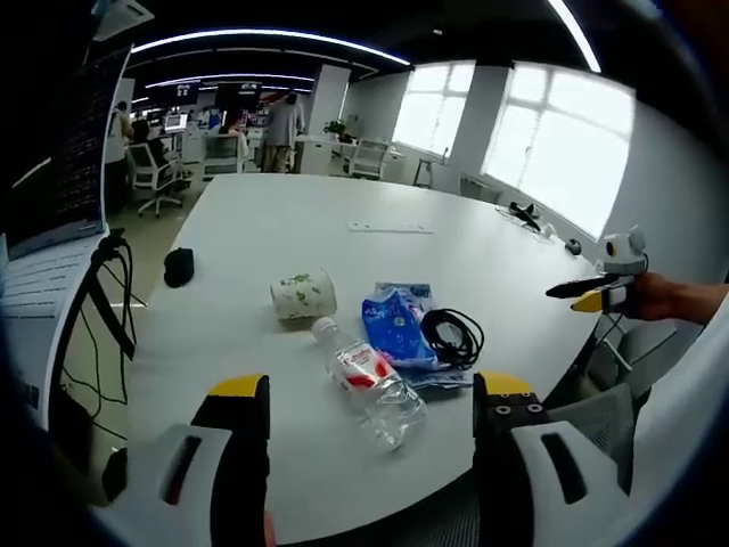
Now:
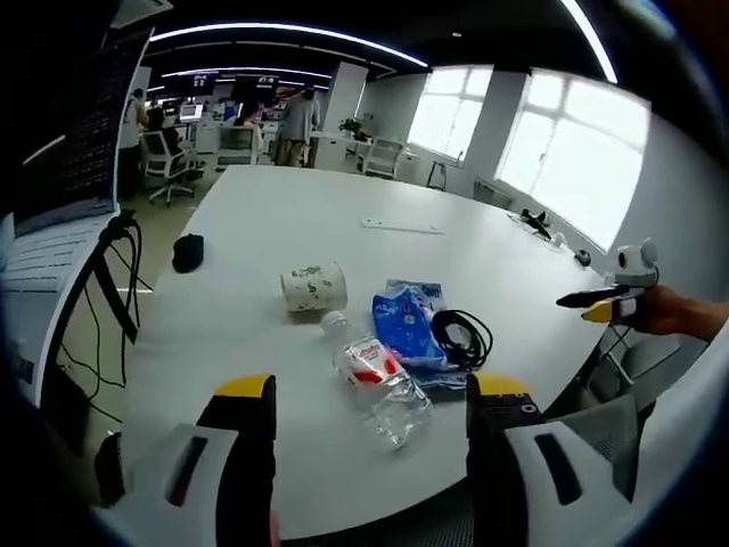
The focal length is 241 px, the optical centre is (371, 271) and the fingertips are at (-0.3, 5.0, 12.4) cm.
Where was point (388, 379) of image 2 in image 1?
[379, 382]
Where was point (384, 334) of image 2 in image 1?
[375, 337]
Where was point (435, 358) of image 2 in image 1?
[426, 358]
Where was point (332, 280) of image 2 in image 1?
[320, 287]
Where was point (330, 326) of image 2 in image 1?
[321, 332]
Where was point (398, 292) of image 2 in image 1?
[386, 295]
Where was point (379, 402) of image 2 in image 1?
[373, 405]
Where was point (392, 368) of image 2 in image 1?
[383, 371]
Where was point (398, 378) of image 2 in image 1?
[389, 381]
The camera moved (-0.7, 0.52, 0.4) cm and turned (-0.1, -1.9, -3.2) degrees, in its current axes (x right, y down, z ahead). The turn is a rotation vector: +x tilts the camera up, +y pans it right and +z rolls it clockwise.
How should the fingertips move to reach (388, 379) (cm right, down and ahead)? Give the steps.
Same point in image 1: (379, 382)
Lens distortion: small
Corrected for the turn = (379, 382) rotated by (0.1, 1.9, 3.2) degrees = (381, 382)
Shift in x = 381 − 388 = -7 px, too small to triangulate
Depth by eye ≈ 22.0 cm
Right of the camera ≈ 1.6 cm
Down from the camera ≈ 10.6 cm
Offset = (right, down, depth) − fingertips = (1.6, 10.6, 22.0) − (-0.3, 5.0, 12.4) = (1.9, 5.6, 9.6) cm
Would the fingertips close on that exact spot? no
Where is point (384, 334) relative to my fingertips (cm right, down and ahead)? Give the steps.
Same point in image 1: (375, 337)
Lens distortion: small
Corrected for the turn = (375, 337) rotated by (0.1, 1.9, 3.2) degrees = (379, 337)
Shift in x = 379 − 384 = -5 px, too small to triangulate
Depth by eye ≈ 31.1 cm
Right of the camera ≈ 1.7 cm
Down from the camera ≈ 8.3 cm
Offset = (right, down, depth) − fingertips = (1.7, 8.3, 31.1) − (-0.3, 5.0, 12.4) = (2.0, 3.3, 18.7) cm
Would the fingertips close on that exact spot? no
